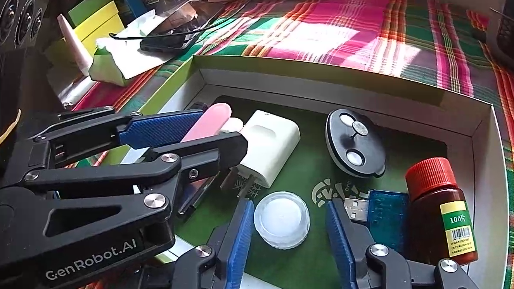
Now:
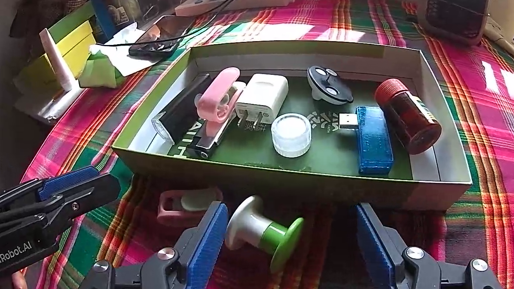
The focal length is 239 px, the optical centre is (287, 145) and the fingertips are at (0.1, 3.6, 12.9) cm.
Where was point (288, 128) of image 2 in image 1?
[277, 218]
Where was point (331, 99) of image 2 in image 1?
[350, 170]
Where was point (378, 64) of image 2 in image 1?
[428, 112]
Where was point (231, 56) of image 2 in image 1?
[243, 72]
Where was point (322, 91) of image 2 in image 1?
[338, 158]
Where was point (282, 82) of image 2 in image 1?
[289, 132]
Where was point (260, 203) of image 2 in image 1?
out of view
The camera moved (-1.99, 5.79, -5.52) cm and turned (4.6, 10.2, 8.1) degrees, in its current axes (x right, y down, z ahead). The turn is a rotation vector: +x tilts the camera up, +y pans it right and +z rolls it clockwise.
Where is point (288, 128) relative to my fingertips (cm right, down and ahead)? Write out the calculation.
In image 1: (277, 218)
Lens distortion: small
Corrected for the turn = (277, 218) rotated by (-4.6, -10.2, -8.1) degrees = (245, 245)
Shift in y = 245 - 128 = 117 px
Pixels from centre = 245 - 145 = 100 px
Depth = (focal length * move down - pixels from centre * move ahead) / shift = (239 * 5.79 - 100 * (-5.52)) / 117 = (1383.81 - (-552)) / 117 = 1935.81 / 117 = 16.5 cm
Right of the camera = (x - centre x) * depth / focal length = (288 - 287) * 16.5 / 239 = 0.1 cm
Down from the camera = (y - centre y) * depth / focal length = (128 - 145) * 16.5 / 239 = -1.2 cm
From the fingertips = (right, down, depth) - fingertips = (0.1, -1.2, 16.5) - (0.1, 3.6, 12.9) = (0.0, -4.8, 3.6) cm
If I closed now, would that point be between the fingertips? no
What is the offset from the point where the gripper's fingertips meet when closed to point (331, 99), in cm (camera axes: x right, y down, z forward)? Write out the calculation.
In image 1: (350, 170)
Lens distortion: small
Corrected for the turn = (350, 170) rotated by (-4.6, -10.2, -8.1) degrees = (311, 182)
Shift in y = 182 - 99 = 83 px
Pixels from centre = 182 - 145 = 37 px
Depth = (focal length * move down - pixels from centre * move ahead) / shift = (239 * 5.79 - 37 * (-5.52)) / 83 = (1383.81 - (-204.24)) / 83 = 1588.05 / 83 = 19.1 cm
Right of the camera ~ 3.6 cm
Down from the camera ~ -3.8 cm
From the fingertips = (right, down, depth) - fingertips = (3.6, -3.8, 19.1) - (0.1, 3.6, 12.9) = (3.5, -7.4, 6.2) cm
If I closed now, would that point be between the fingertips? no
